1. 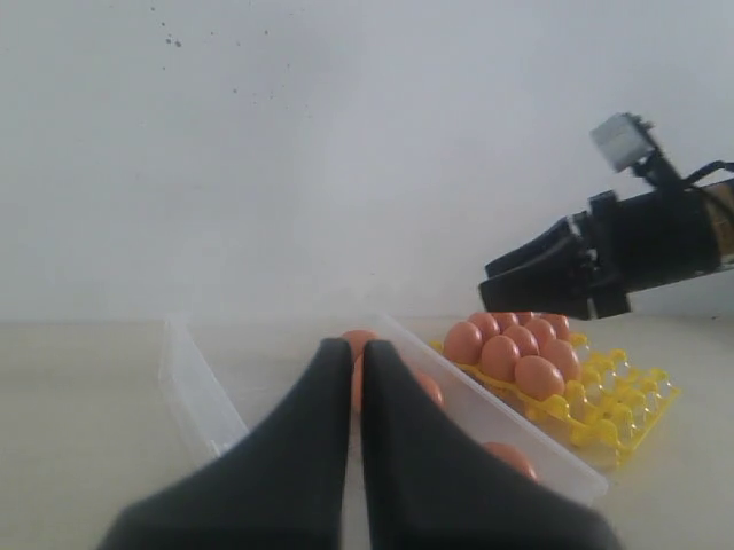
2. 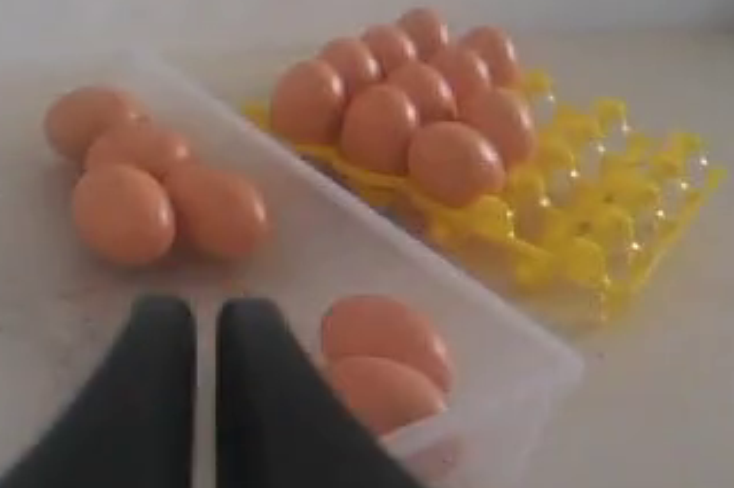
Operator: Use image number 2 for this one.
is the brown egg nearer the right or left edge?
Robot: left
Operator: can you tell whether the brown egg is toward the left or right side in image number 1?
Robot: right
